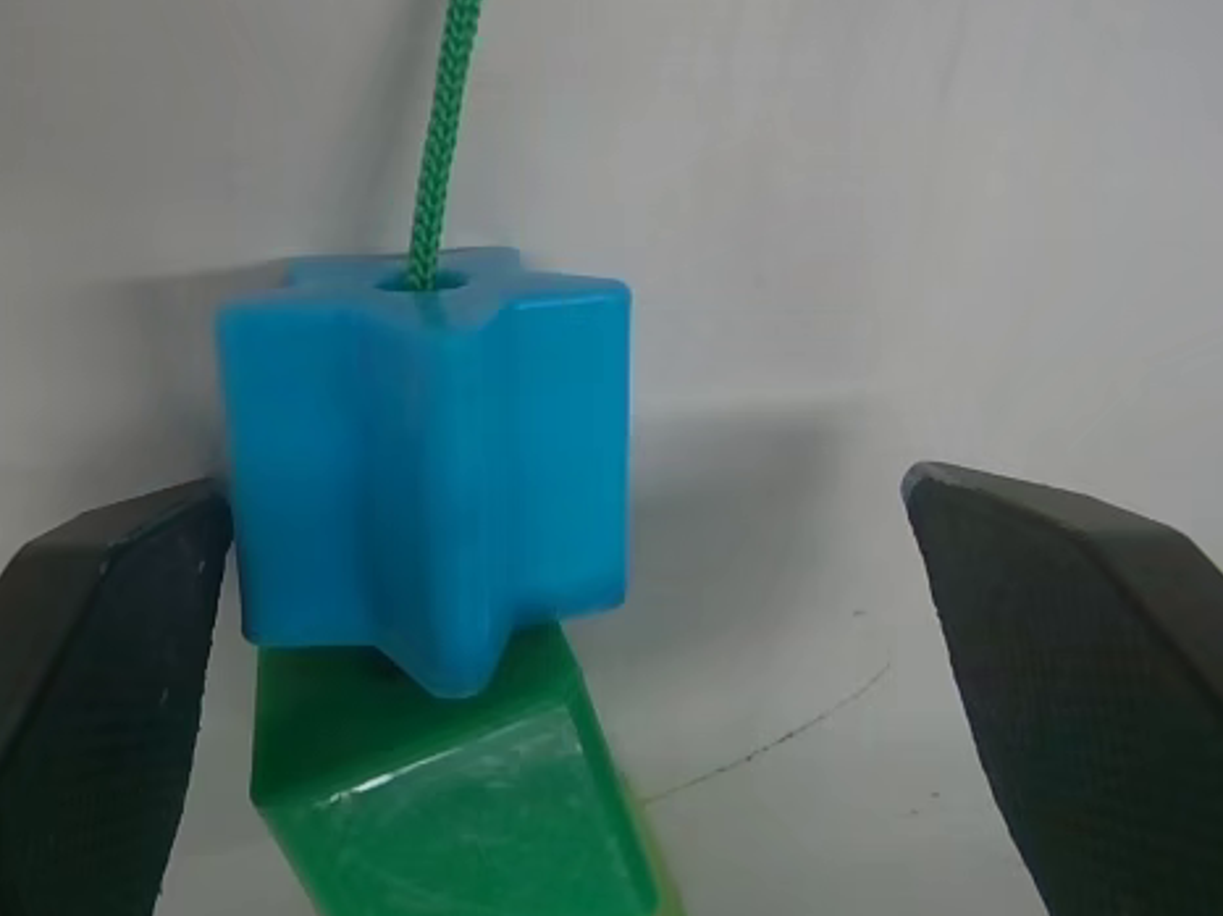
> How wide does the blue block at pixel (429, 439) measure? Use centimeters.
roughly 3.3 centimeters
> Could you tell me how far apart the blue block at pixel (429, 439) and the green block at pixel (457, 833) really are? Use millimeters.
roughly 36 millimeters
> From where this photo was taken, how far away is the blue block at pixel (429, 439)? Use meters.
roughly 0.076 meters
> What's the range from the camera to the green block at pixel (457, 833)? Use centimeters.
roughly 8.8 centimeters
